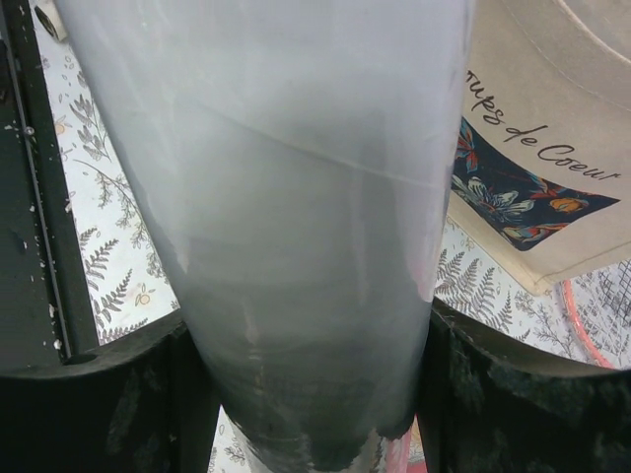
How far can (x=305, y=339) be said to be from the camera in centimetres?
7.5

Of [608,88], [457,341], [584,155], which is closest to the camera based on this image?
[457,341]

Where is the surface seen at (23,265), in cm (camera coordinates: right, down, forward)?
(-23.0, 1.9, 29.6)

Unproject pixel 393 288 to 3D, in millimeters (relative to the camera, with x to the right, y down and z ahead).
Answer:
(15, 9, 75)

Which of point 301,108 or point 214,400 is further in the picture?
point 214,400

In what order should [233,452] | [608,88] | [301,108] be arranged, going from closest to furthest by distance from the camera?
[301,108]
[608,88]
[233,452]

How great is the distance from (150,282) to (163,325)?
0.788ft

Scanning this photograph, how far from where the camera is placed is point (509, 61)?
0.220 meters

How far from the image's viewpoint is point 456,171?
1.106 feet

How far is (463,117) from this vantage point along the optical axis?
0.277 m

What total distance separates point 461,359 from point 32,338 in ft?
1.040

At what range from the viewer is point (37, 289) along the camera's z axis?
293 millimetres

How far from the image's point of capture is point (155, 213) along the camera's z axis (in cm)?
6.8

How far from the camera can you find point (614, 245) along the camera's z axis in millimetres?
321

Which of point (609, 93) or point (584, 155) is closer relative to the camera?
point (609, 93)

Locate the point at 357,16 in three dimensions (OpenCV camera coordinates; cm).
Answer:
(0.5, -3.0, 5.1)

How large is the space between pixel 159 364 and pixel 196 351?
2.1 cm

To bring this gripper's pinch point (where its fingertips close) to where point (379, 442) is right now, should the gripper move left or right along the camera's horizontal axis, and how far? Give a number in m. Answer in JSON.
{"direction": "right", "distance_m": 0.017}

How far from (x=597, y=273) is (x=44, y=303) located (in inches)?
21.78

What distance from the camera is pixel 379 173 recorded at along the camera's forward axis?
2.42 inches

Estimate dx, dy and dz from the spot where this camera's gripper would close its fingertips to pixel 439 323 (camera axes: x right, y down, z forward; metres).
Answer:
(0.033, 0.002, -0.050)

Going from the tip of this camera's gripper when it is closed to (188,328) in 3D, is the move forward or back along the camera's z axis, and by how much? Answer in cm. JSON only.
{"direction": "back", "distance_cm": 5.7}

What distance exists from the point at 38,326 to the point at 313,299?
11.97 inches

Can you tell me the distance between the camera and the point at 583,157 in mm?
238

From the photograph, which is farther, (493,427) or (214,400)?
(214,400)

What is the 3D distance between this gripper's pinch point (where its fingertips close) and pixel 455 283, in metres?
0.279

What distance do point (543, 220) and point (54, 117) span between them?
44.0cm
